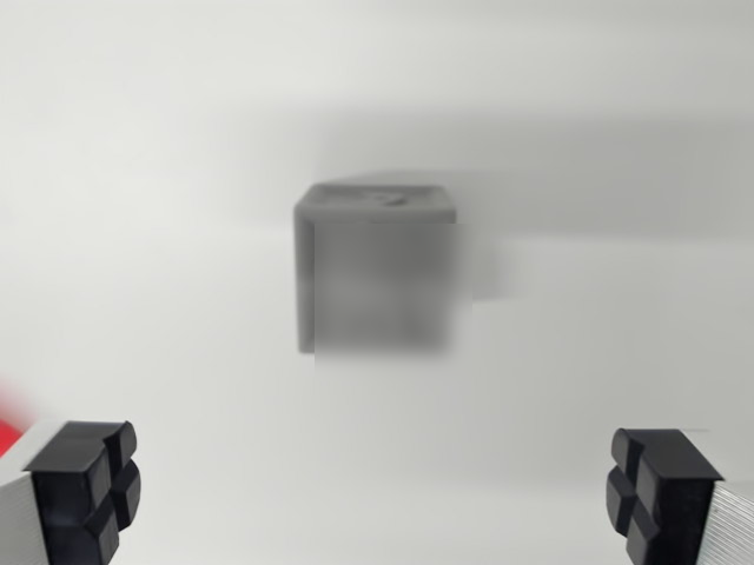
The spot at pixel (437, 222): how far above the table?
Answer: 51 mm.
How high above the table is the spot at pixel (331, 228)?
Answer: 51 mm.
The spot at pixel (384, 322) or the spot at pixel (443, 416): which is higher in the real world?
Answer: The spot at pixel (384, 322).
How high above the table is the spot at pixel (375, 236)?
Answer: 50 mm.
